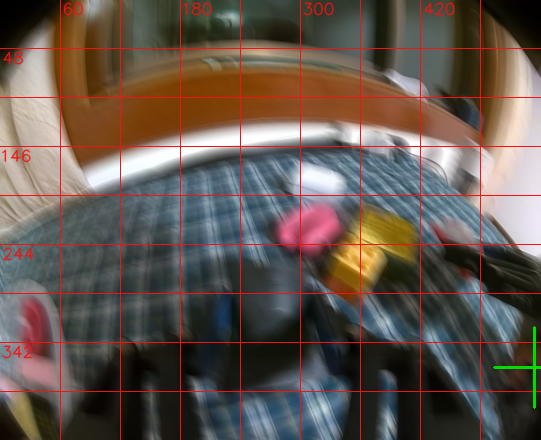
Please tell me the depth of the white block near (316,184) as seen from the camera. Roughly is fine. Somewhere near 237 mm.
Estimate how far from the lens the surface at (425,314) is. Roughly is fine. It's 143 mm away.
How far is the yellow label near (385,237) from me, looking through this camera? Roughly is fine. I'd estimate 168 mm.
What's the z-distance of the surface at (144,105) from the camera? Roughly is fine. Roughly 231 mm from the viewpoint.
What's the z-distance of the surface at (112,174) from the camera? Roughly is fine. I'd estimate 286 mm.
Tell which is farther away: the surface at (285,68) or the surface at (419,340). My answer is the surface at (285,68).
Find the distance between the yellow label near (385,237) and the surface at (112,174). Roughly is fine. It comes to 428 mm.
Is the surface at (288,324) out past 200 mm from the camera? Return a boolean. False
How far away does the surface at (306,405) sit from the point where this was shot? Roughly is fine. About 101 mm from the camera.
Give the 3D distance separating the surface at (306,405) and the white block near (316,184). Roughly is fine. approx 220 mm
